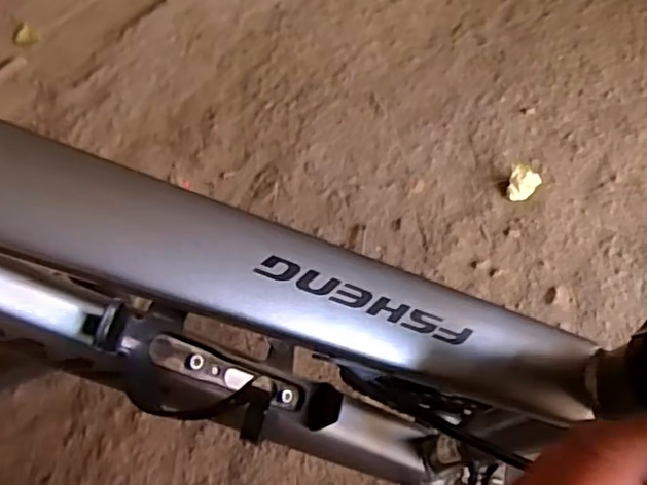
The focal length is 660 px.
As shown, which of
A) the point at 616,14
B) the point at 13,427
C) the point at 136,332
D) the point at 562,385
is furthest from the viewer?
the point at 616,14

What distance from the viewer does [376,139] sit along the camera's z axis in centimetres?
108.4

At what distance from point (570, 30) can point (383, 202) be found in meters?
0.51

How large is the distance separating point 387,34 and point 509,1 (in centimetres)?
23.9

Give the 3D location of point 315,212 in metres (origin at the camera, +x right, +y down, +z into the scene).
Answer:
(-0.007, -0.047, 1.024)

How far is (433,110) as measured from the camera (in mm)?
1115

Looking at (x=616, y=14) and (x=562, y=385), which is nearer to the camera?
(x=562, y=385)

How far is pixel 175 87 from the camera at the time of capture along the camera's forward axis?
120.3 centimetres

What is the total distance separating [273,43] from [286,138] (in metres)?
0.24

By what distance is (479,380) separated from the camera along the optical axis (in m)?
0.24

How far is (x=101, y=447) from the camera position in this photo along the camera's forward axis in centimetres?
85.6

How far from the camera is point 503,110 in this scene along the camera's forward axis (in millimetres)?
1073

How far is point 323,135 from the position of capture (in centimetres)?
111.0

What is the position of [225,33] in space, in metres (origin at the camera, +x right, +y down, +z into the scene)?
(-0.173, -0.389, 1.267)

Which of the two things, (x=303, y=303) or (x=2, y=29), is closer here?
(x=303, y=303)

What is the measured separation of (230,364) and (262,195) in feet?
2.25

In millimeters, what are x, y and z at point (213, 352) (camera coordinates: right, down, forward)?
(-59, 62, 375)

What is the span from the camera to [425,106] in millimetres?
1120

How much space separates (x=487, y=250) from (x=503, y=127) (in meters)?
0.23

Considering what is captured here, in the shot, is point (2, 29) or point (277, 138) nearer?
point (277, 138)

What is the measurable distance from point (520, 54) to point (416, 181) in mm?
347

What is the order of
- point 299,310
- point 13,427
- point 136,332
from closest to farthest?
point 299,310 < point 136,332 < point 13,427

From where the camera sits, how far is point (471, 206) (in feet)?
3.24
